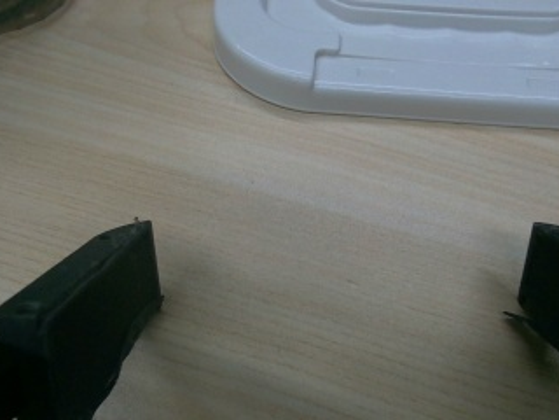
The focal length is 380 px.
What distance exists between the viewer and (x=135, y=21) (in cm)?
15.1

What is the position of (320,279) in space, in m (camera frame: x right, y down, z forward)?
(0.011, 0.018, 0.099)

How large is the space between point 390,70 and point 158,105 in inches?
3.03

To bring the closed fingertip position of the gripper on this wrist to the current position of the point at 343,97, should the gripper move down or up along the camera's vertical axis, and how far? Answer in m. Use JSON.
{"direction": "up", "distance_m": 0.041}

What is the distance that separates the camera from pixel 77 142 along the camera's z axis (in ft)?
0.409

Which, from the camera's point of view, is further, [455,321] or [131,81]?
[131,81]

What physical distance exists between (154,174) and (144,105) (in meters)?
0.028

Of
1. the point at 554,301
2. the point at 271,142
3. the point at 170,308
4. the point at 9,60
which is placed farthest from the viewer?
the point at 9,60

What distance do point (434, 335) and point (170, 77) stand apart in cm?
11.7

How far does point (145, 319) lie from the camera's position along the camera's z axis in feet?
0.257

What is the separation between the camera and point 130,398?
0.292ft

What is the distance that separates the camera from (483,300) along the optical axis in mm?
93

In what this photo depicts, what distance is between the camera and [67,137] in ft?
0.413

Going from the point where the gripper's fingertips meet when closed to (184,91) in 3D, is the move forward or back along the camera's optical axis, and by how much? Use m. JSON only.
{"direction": "forward", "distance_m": 0.020}

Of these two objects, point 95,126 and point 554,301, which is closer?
point 554,301

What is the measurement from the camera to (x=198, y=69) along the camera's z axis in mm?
137

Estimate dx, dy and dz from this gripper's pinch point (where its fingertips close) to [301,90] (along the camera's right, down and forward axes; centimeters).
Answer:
(-1.0, -4.4, 0.6)

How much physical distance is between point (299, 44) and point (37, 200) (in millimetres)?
92

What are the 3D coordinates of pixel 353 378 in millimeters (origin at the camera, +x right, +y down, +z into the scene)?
(17, 39, 87)

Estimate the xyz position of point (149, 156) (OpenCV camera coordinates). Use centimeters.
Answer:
(-4.0, -1.6, 12.0)

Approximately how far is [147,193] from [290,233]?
44mm

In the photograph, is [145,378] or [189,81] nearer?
[145,378]

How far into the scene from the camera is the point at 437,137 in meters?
0.117

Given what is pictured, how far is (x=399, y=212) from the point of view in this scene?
0.106m

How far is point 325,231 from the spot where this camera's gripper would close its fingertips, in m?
0.008

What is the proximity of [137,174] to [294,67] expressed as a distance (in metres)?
0.058

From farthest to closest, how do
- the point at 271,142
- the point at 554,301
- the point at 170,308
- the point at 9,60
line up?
the point at 9,60
the point at 271,142
the point at 170,308
the point at 554,301
